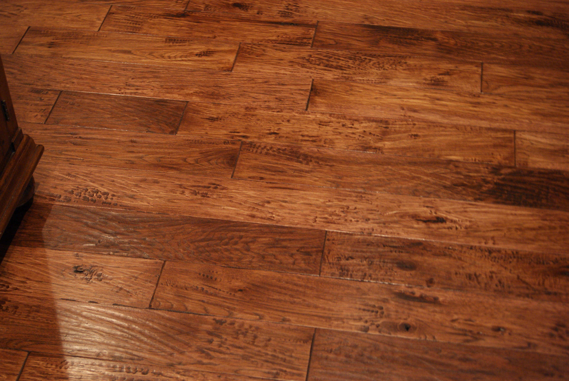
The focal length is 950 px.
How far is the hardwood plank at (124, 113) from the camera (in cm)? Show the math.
Edges: (54, 107), (181, 117)
Actual span ~ 30.5 cm
Span in the image = sqrt((181 - 54)**2 + (117 - 107)**2) = 127 px
Distance = focal length * actual span / span in the image = 950 * 30.5 / 127 = 228.1 cm
